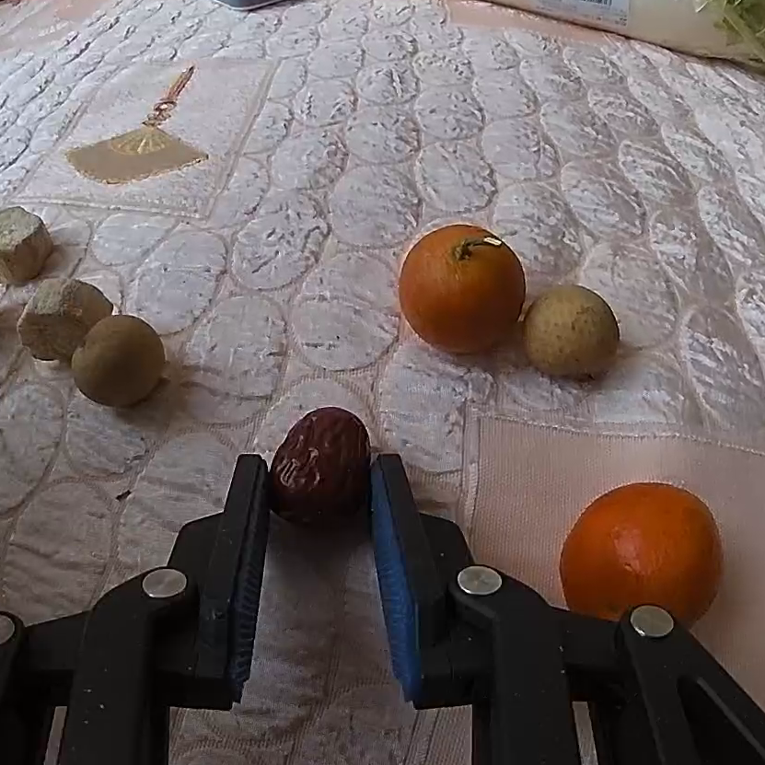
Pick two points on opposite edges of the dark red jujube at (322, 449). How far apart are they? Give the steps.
Actual size ≈ 2.7 cm
Edge pixels: (313, 528), (327, 406)
Apparent size = sqrt((327 - 313)^2 + (528 - 406)^2) = 123 px
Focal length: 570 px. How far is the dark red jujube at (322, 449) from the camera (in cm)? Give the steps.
Depth = focal length * actual size / apparent size = 570 * 2.7 / 123 = 12.5 cm
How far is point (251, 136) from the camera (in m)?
0.229
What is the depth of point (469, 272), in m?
0.130
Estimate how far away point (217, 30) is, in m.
0.319
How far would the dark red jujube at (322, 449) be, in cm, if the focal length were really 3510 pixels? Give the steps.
Depth = focal length * actual size / apparent size = 3510 * 2.7 / 123 = 77.0 cm
